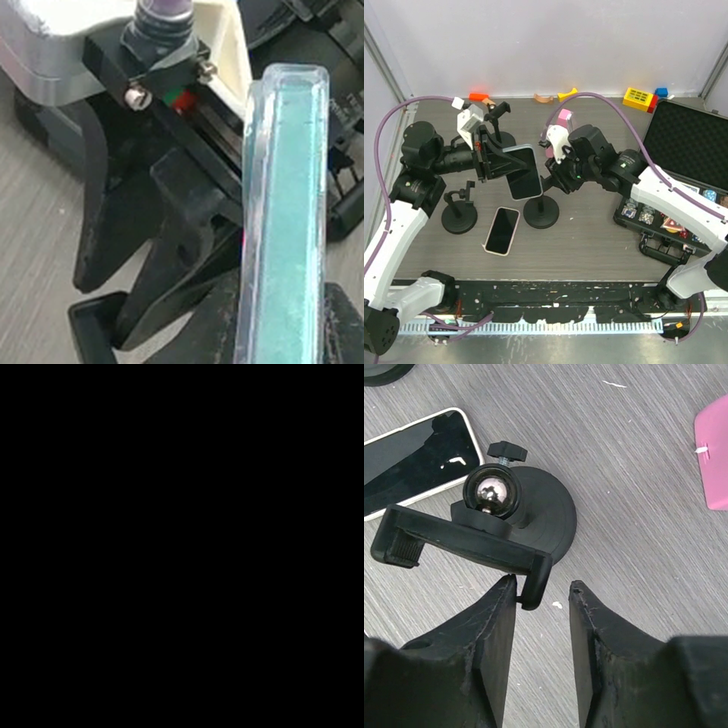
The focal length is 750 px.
> Depth of the point at (x=4, y=225) from the viewer in cm? Just the number.
57.3
> Using depth, how far is the point at (x=187, y=11) from the phone at pixel (x=281, y=197) in cm? Just the number.
7.6
> From the point at (x=331, y=32), how far is the point at (x=291, y=343) in cm? Just the number.
15.8
